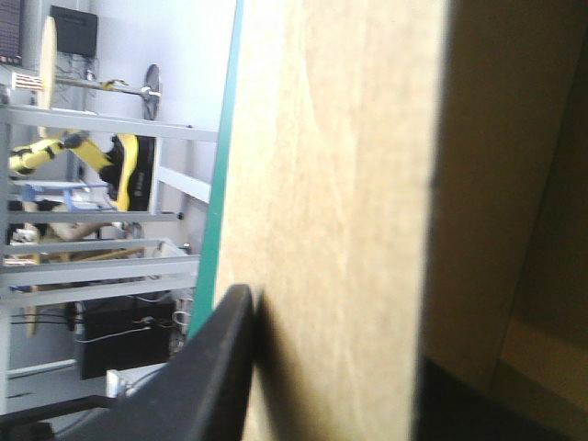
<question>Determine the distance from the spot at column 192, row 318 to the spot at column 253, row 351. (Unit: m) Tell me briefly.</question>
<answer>roughly 0.54 m</answer>
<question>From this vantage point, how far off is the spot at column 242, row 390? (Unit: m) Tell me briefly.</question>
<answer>It's 0.10 m away.</answer>
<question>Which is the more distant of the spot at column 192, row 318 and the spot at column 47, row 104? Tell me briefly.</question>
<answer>Farther: the spot at column 47, row 104</answer>
